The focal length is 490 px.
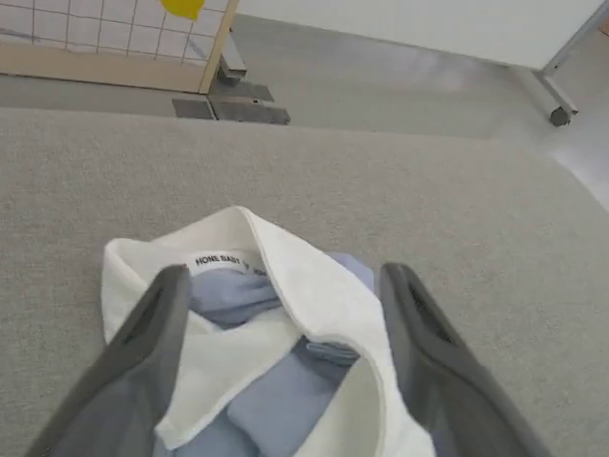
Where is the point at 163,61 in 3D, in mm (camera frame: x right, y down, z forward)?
(-249, -298, 851)

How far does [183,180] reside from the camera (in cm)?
32.8

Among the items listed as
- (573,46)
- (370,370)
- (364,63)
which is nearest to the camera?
(370,370)

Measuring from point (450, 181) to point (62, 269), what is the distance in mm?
366

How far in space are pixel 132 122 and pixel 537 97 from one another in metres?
1.628

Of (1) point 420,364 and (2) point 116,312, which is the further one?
(2) point 116,312

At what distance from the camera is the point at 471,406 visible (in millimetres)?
72

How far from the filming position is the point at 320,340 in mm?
188

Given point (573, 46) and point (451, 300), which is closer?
point (451, 300)

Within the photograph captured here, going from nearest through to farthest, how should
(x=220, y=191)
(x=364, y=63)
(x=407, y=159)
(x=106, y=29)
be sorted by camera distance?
(x=220, y=191), (x=407, y=159), (x=106, y=29), (x=364, y=63)

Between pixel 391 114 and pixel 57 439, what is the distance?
3.995ft

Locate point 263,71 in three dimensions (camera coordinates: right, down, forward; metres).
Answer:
(-0.092, -0.352, 1.090)

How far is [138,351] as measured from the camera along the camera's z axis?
0.265ft

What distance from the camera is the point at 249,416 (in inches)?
7.00

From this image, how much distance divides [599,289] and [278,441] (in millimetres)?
427

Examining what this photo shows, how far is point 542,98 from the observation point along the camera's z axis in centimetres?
167.9

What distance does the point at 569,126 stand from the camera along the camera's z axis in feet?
5.380

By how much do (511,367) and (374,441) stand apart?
9.10 inches

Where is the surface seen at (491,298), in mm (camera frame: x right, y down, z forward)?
(147, 55, 393)

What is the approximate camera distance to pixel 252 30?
115.6 centimetres

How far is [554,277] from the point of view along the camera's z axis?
0.455 metres

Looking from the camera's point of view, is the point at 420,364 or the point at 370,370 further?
the point at 370,370

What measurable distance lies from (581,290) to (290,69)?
33.48 inches
